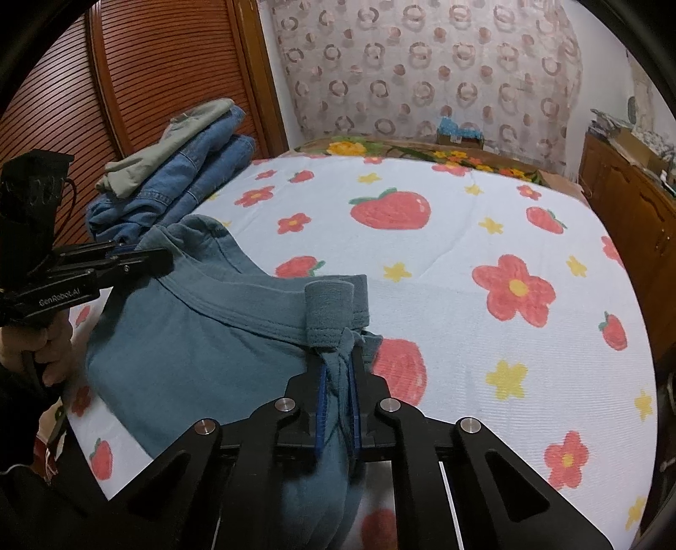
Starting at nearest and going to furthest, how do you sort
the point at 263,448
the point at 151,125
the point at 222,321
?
the point at 263,448
the point at 222,321
the point at 151,125

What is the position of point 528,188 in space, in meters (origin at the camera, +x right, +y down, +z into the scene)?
(0.251, -0.136, 0.267)

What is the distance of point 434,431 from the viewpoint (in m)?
0.069

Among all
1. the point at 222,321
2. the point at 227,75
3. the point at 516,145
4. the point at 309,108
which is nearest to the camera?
the point at 222,321

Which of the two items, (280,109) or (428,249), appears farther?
(280,109)

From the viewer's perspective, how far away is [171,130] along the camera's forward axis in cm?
34.3

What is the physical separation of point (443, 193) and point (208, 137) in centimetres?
34.8

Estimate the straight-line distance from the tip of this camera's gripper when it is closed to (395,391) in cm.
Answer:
3.6

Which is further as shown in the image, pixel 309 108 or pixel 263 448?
pixel 309 108

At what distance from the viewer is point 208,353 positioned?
0.500 feet

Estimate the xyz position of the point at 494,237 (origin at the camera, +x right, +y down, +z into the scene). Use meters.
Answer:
(0.142, -0.050, 0.210)

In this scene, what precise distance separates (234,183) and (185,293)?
278 millimetres

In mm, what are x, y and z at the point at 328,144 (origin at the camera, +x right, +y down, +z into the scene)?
(-46, -784, 1281)

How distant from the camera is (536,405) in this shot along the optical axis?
0.362 feet

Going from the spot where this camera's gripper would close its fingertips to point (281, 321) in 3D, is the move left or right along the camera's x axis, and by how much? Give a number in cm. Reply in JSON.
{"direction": "left", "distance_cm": 3.3}

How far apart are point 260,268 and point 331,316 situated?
0.386 ft

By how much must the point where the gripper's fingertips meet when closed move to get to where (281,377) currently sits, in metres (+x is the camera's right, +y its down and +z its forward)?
(-0.031, 0.009, 0.009)

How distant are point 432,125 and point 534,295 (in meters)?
1.892

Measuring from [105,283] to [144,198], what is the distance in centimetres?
17.9

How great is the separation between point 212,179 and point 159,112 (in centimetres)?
69.3

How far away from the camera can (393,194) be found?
10.98 inches

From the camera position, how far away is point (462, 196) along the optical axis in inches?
10.34

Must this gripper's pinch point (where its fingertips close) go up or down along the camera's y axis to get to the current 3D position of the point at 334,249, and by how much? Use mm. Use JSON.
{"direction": "up", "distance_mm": 72}

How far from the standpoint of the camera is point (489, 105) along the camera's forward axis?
1.247 meters

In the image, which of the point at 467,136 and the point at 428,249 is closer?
the point at 428,249

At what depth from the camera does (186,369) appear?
147 millimetres

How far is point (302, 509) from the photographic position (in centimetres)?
8.9
